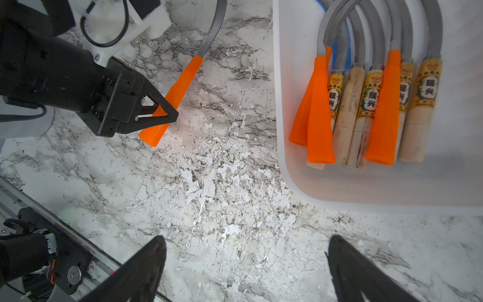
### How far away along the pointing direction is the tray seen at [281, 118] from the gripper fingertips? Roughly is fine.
About 131 millimeters.

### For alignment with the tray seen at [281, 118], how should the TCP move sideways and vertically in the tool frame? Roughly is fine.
Right by 44 millimeters, up by 30 millimeters.

